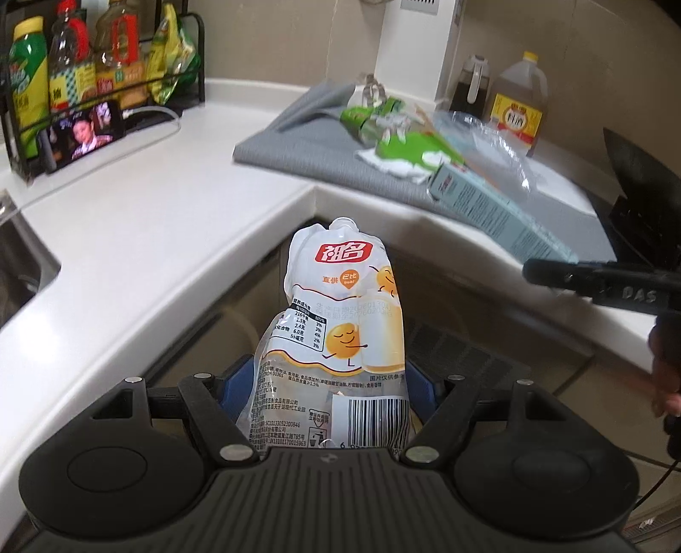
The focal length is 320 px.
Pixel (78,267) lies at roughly 20.6 centimetres from the camera.
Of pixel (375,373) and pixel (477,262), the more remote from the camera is pixel (477,262).
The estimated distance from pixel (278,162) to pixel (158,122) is 33.0 centimetres.
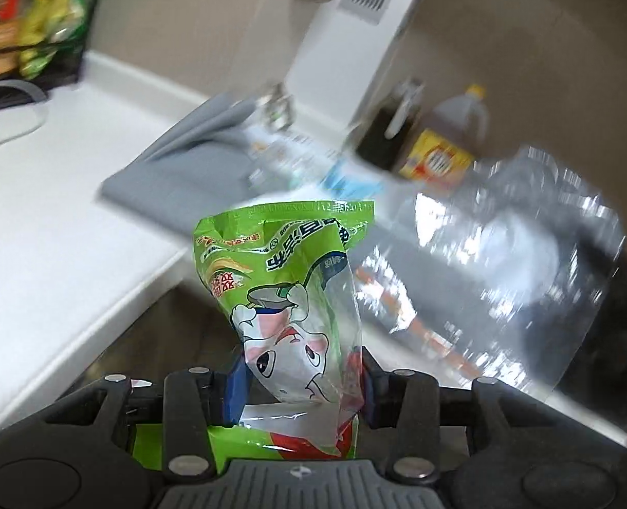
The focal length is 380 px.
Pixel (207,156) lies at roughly 40.4 centimetres from the camera.
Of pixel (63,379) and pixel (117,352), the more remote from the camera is pixel (117,352).
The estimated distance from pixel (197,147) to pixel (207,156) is 2.7 centimetres.
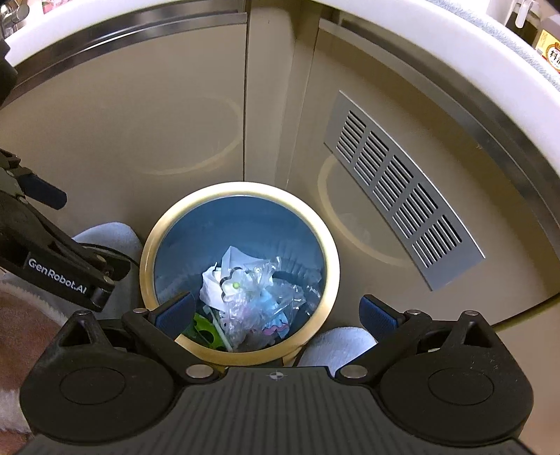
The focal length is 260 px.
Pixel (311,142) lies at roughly 36.1 centimetres from the camera.
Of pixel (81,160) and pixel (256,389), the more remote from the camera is pixel (81,160).
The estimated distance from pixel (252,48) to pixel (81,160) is 27.0 centimetres.
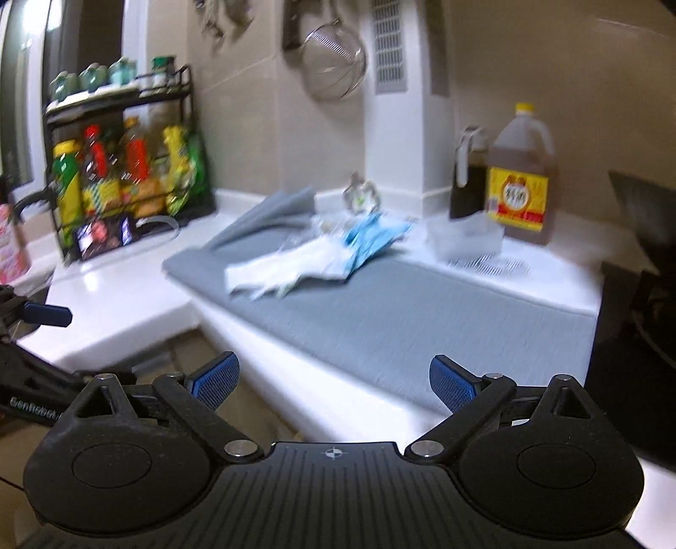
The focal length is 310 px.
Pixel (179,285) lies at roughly 40.0 centimetres from the camera.
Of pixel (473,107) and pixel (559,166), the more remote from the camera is pixel (473,107).
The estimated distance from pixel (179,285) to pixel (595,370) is 49.0 centimetres.
